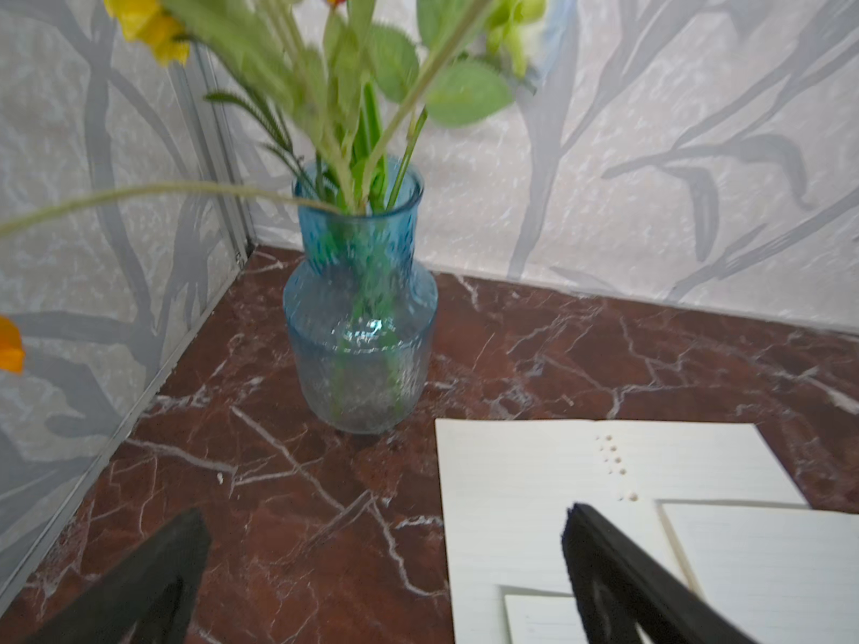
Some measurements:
[request] Operator check: the notebook seen at [517, 470] left or right of TCP?
[reply] Right.
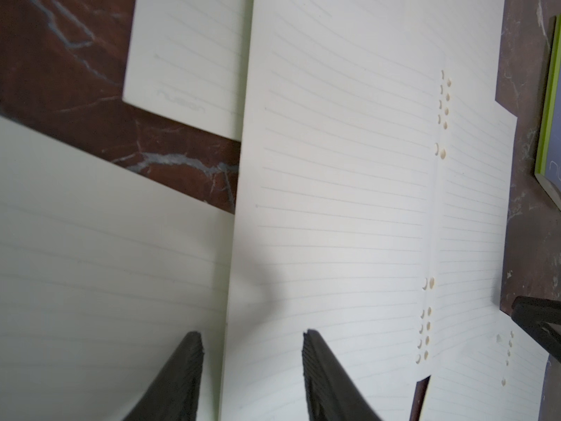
[request] Operator check: the notebook seen at [486, 386] left or right of TCP?
[reply] Right.
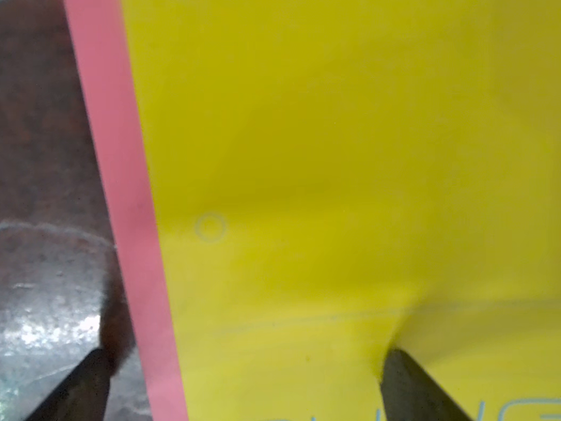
[request] Operator check: the pink cover seen at [139, 238] left or right of TCP?
[reply] Left.
